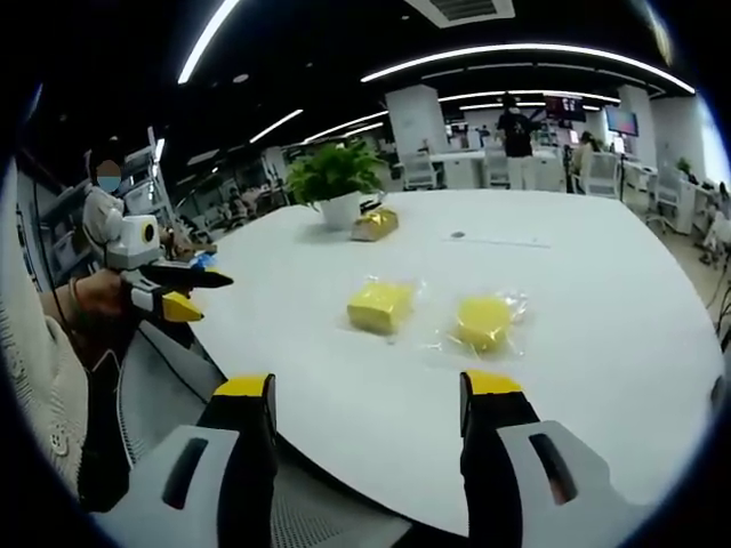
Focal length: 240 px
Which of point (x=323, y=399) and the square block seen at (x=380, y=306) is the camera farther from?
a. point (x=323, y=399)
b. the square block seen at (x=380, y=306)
b
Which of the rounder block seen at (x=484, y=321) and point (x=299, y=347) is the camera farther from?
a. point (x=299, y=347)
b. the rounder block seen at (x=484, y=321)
a
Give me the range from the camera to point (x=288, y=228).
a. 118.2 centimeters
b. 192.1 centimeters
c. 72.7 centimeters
a
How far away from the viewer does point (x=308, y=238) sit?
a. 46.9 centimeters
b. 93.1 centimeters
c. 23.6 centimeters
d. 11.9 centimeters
b
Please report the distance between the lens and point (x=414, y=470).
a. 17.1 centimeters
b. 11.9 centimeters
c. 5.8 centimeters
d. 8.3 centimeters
a
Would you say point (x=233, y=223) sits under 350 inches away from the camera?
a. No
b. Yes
b
